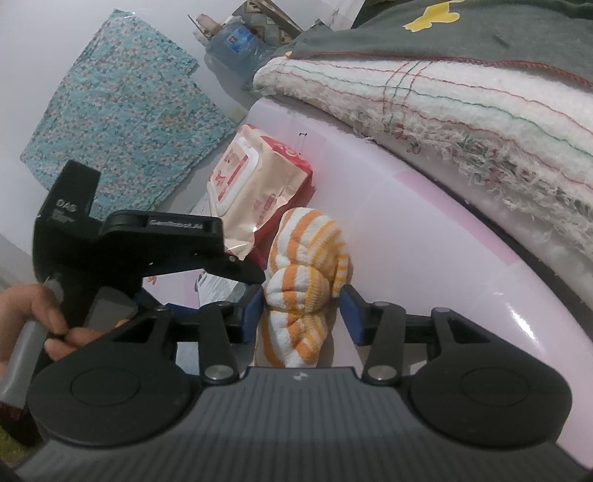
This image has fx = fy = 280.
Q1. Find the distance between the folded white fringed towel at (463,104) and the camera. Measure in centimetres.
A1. It's about 13.5cm away.

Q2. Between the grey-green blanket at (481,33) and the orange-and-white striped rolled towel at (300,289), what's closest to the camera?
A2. The orange-and-white striped rolled towel is nearer.

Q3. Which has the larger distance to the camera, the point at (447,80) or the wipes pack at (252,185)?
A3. The more distant is the wipes pack at (252,185).

